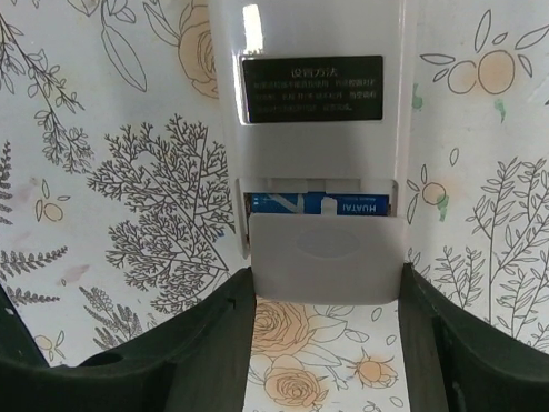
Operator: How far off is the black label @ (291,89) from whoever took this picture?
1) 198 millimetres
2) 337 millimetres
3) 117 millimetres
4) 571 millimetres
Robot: 3) 117 millimetres
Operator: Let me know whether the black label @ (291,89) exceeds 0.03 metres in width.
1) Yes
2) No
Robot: 2) No
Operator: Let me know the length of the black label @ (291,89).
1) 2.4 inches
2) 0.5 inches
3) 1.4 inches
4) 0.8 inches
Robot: 3) 1.4 inches
